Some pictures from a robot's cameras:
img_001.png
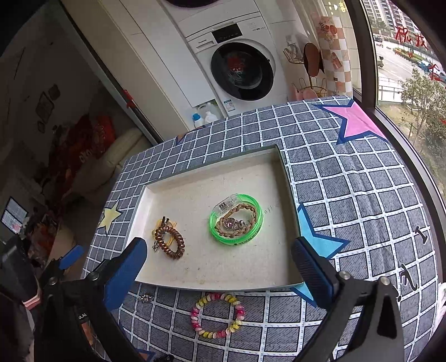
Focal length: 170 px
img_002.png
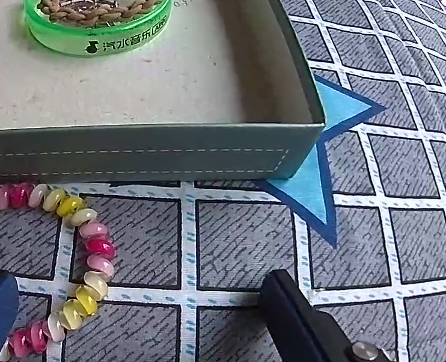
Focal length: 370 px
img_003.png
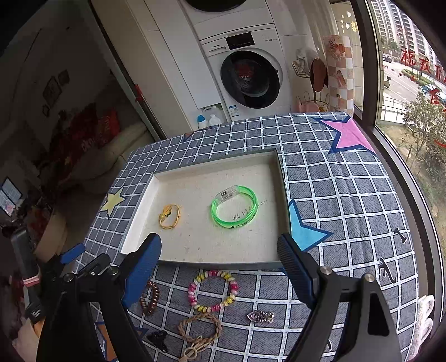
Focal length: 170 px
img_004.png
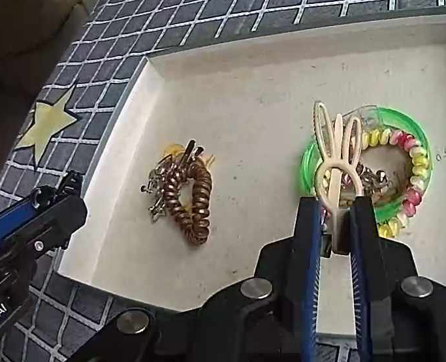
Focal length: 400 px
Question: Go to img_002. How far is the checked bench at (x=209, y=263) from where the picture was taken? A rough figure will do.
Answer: Maybe 0.13 m.

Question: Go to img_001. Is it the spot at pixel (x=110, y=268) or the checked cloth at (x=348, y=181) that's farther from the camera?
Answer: The checked cloth at (x=348, y=181) is further away.

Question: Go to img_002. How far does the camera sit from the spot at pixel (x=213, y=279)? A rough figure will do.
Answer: 0.12 m from the camera.

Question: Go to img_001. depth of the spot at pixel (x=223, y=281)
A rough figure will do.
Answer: The camera is 0.20 m from the spot at pixel (x=223, y=281).

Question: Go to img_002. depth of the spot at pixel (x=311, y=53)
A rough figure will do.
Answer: Roughly 0.19 m.

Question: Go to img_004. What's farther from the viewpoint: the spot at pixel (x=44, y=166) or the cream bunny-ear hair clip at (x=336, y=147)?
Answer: The spot at pixel (x=44, y=166) lies farther out.

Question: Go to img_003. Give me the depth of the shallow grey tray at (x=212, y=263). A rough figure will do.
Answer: Maybe 0.20 m.

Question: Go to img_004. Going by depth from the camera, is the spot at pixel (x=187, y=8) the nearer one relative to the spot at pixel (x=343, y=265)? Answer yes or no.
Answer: no

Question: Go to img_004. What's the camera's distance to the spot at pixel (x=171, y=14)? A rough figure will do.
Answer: I'd say 0.45 m.

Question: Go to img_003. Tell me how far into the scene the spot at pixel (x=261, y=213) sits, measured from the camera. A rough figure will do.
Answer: 0.26 m from the camera.

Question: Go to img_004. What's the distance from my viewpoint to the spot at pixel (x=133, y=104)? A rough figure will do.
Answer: Approximately 0.35 m.

